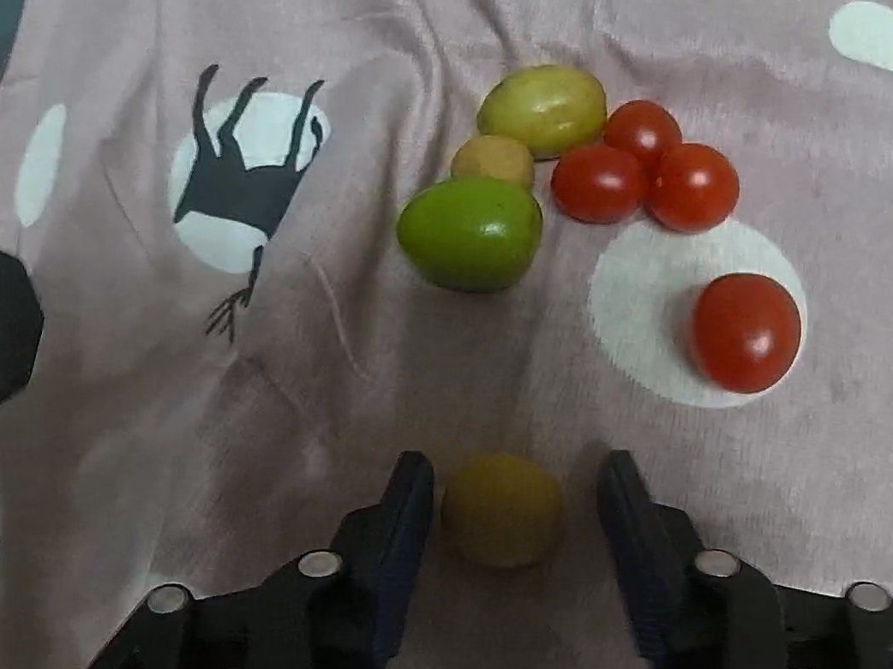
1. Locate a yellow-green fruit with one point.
(543, 110)
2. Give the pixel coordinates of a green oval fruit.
(473, 235)
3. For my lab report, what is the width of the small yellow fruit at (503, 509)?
about 27 millimeters
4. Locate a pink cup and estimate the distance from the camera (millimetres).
This photo doesn't show any pink cup.
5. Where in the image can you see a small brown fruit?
(494, 162)
